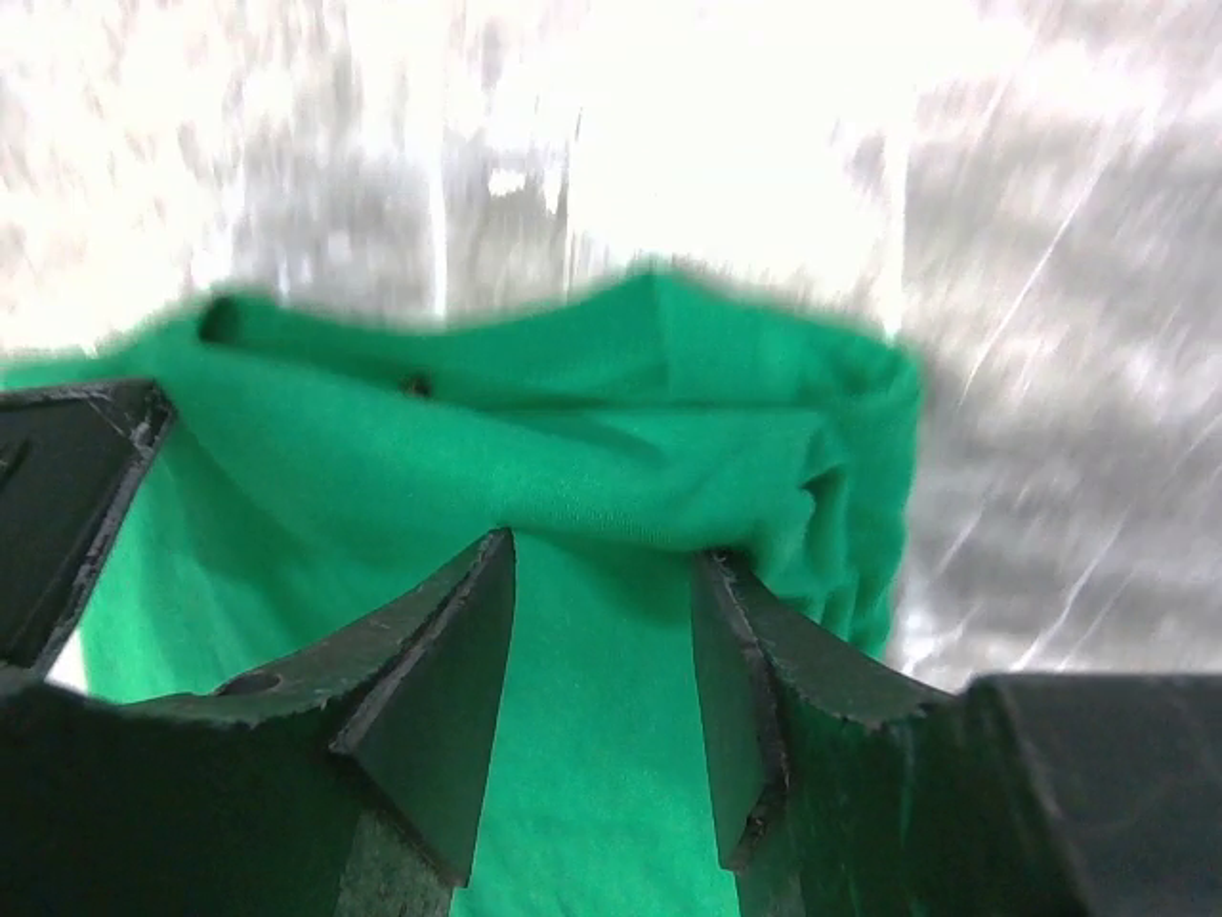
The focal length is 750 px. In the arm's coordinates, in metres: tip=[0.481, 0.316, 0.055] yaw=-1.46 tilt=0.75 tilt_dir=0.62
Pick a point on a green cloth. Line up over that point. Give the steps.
Green cloth: at (642, 425)
Where the gripper would land: (611, 539)
Gap right in the image: about 0.001 m
Gap up in the image: about 0.022 m
Image right, in the arm's axes = (cos(yaw), sin(yaw)) = (cos(-1.46), sin(-1.46)) = (0.111, -0.994)
Image up, in the arm's axes = (-sin(yaw), cos(yaw)) = (0.994, 0.111)
Move = gap right * image right + gap up * image up = 0.001 * (0.111, -0.994) + 0.022 * (0.994, 0.111) = (0.022, 0.001) m
New position = tip + move = (0.481, 0.316) + (0.022, 0.001) = (0.503, 0.317) m
Length of the move = sqrt(0.022^2 + 0.001^2) = 0.022 m
Lined up already (within 0.02 m)? 0.022 >= 0.02, so no
